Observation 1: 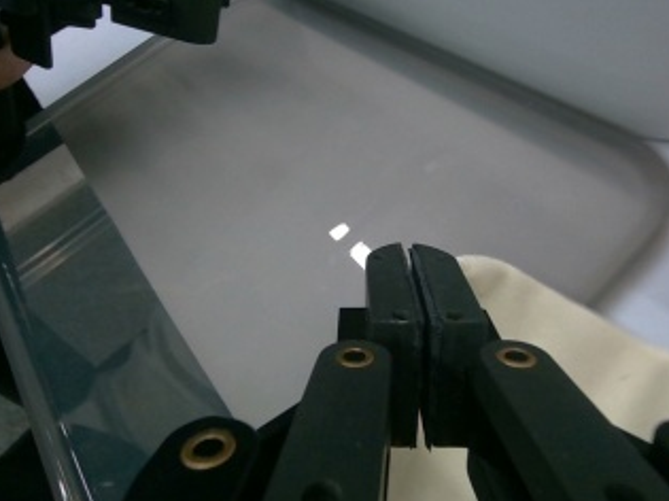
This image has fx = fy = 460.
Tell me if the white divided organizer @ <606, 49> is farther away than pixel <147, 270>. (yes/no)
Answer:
No
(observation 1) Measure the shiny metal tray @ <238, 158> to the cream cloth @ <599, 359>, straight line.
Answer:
Approx. 18cm
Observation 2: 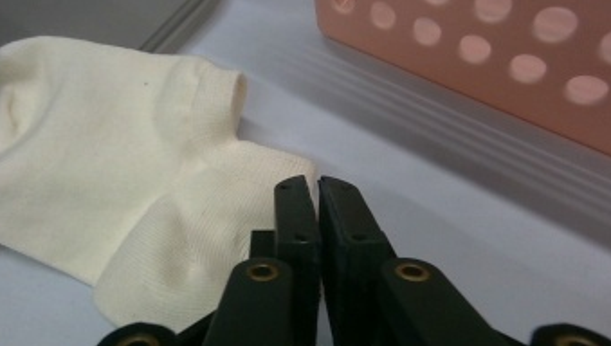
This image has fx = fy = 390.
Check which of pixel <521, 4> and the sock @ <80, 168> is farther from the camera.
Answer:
The sock @ <80, 168>
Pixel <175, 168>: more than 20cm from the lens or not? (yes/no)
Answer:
No
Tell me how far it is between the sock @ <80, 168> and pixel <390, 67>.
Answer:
Approx. 11cm
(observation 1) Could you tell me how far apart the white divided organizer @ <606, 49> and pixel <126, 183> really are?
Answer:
Approx. 22cm
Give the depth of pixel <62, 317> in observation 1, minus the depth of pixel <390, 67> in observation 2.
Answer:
6cm
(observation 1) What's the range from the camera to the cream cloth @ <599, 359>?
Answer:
Approx. 13cm
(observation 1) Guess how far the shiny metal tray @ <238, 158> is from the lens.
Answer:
Approx. 23cm
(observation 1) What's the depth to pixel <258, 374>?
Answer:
Approx. 17cm
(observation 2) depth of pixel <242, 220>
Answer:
Approx. 10cm
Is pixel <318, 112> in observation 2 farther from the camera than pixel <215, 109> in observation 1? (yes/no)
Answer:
No
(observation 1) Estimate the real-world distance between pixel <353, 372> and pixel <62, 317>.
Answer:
Approx. 18cm
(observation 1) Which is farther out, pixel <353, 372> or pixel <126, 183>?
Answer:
Pixel <126, 183>
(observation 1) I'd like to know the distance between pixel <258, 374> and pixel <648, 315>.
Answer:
Approx. 13cm
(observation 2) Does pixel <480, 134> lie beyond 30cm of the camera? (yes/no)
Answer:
No
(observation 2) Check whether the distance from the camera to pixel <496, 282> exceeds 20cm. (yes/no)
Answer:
No
